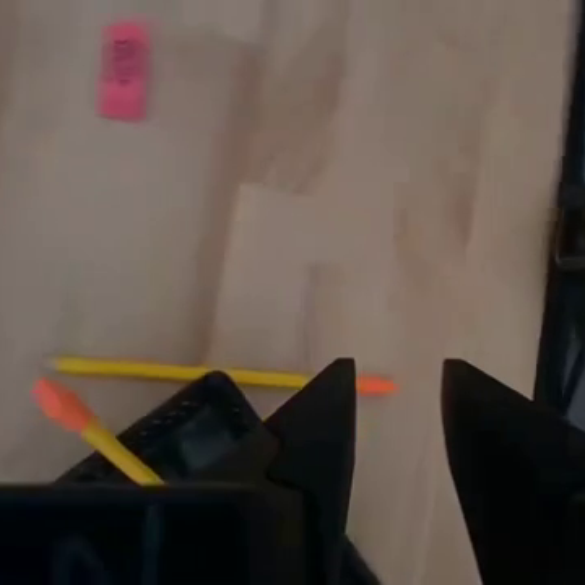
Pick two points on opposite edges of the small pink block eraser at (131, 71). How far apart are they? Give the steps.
True size ≈ 2.3 cm
Endpoints: (103, 70), (148, 72)
Apparent size = √((148 - 103)² + (72 - 70)²) = 45 px
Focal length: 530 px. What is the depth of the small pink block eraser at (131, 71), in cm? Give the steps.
Distance from the camera = focal length · true size / apparent size = 530 · 2.3 / 45 = 27.1 cm
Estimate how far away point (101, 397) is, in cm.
26.0
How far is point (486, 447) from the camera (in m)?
0.079
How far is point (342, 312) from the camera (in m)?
0.298
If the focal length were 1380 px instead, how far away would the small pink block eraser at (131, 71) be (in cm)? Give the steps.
Distance from the camera = focal length · true size / apparent size = 1380 · 2.3 / 45 = 70.5 cm
